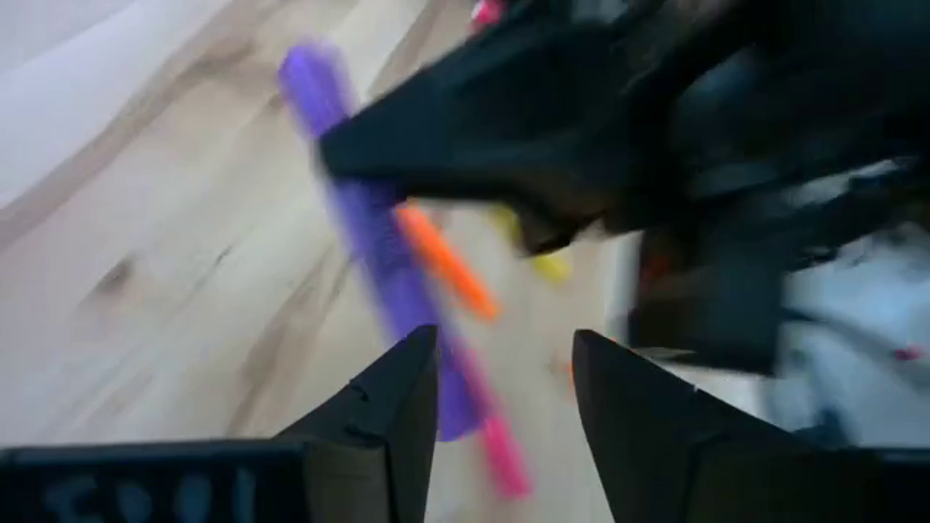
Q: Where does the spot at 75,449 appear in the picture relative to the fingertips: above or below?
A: below
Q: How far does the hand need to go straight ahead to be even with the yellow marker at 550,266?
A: 22.8 centimeters
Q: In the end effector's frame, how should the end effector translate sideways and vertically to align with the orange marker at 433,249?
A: 3.2 centimeters left and 3.3 centimeters down
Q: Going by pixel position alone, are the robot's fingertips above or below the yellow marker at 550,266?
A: below
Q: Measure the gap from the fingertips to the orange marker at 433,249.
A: 18.3 centimeters
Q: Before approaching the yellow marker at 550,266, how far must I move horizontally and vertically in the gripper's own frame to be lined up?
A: 4.8 centimeters right and 6.3 centimeters down
